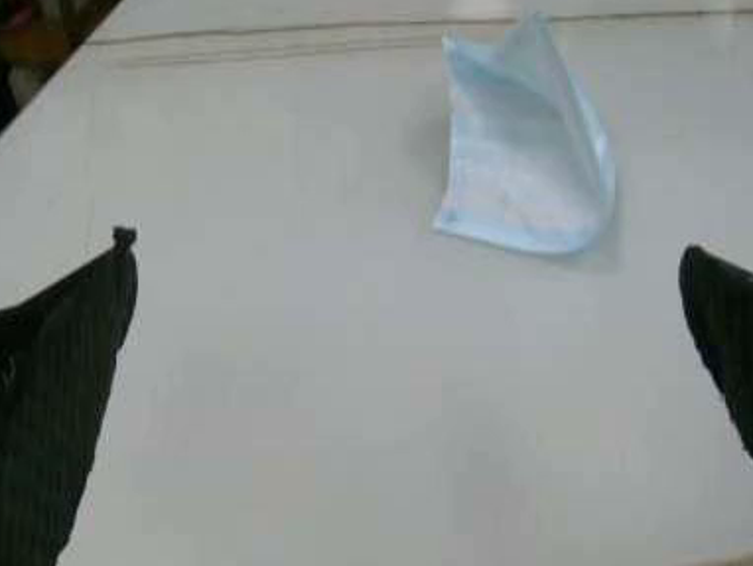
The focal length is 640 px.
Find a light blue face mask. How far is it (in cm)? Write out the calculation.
Location: (533, 162)
Edge pixels: (451, 130), (607, 138)
Span in the image = √((607 − 451)² + (138 − 130)²) = 156 px
True span ≈ 8.6 cm
Depth = focal length × true span / span in the image = 640 × 8.6 / 156 = 35.3 cm
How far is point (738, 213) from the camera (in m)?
0.313
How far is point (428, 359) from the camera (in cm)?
29.2
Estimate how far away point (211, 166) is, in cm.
40.4
